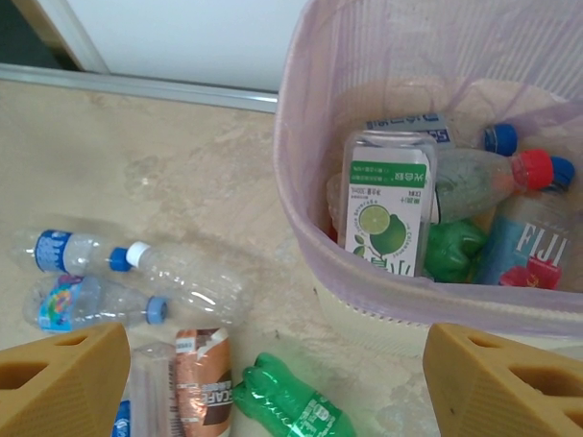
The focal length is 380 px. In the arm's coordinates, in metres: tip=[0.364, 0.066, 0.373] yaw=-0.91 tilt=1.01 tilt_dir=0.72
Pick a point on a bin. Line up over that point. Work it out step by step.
Bin: pixel (483, 50)
Where the gripper would land: (306, 405)
Error right in the picture ≈ 0.154 m
Error up in the picture ≈ 0.240 m
Picture right, in the arm's axes = (cos(yaw), sin(yaw)) = (cos(-0.91), sin(-0.91)) = (0.614, -0.790)
Picture up, in the arm's axes = (-sin(yaw), cos(yaw)) = (0.790, 0.614)
Move = error right * picture right + error up * picture up = 0.154 * (0.614, -0.790) + 0.240 * (0.790, 0.614) = (0.284, 0.026) m
Goal = tip + move = (0.364, 0.066) + (0.284, 0.026) = (0.648, 0.092) m
Distance to move = sqrt(0.284^2 + 0.026^2) = 0.285 m
Lined up to begin with (within 0.02 m)? 0.285 >= 0.02, so no
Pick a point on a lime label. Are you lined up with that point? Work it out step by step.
Lime label: pixel (387, 191)
Where the gripper would land: (306, 405)
Error right in the picture ≈ 0.067 m
Error up in the picture ≈ 0.129 m
Picture right, in the arm's axes = (cos(yaw), sin(yaw)) = (cos(-0.91), sin(-0.91)) = (0.614, -0.790)
Picture up, in the arm's axes = (-sin(yaw), cos(yaw)) = (0.790, 0.614)
Move = error right * picture right + error up * picture up = 0.067 * (0.614, -0.790) + 0.129 * (0.790, 0.614) = (0.143, 0.026) m
Goal = tip + move = (0.364, 0.066) + (0.143, 0.026) = (0.507, 0.092) m
Distance to move = sqrt(0.143^2 + 0.026^2) = 0.145 m
Lined up (within 0.02 m)? 0.145 >= 0.02, so no
